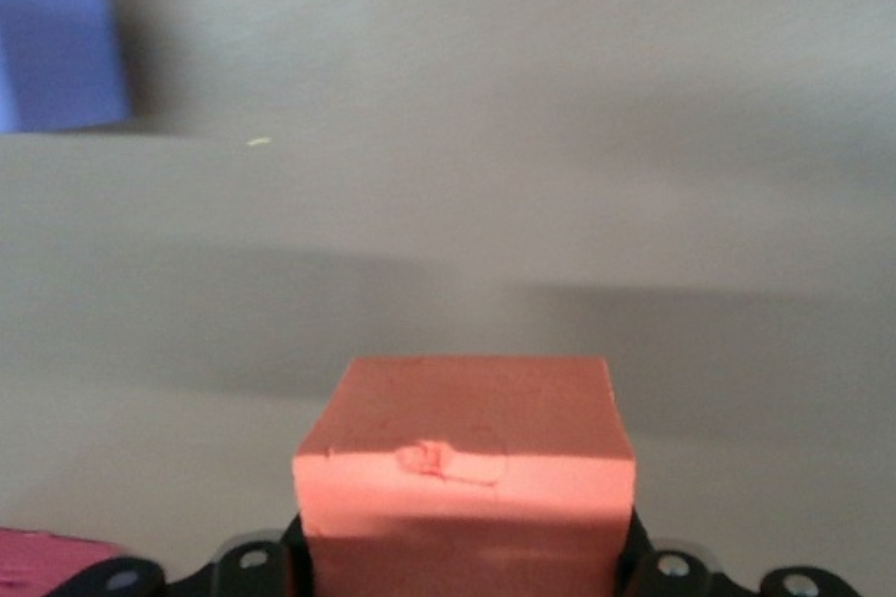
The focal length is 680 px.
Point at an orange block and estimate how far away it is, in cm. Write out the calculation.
Location: (463, 479)
Edge pixels: (303, 519), (629, 519)
Apparent size = 629 − 303 = 326 px
Physical size ≈ 5.8 cm
Depth = focal length × physical size / apparent size = 680 × 5.8 / 326 = 12.1 cm
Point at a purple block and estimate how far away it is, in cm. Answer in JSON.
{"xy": [32, 37], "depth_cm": 20.8}
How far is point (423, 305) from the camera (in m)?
0.275
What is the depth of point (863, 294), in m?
0.267
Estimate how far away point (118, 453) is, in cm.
30.0
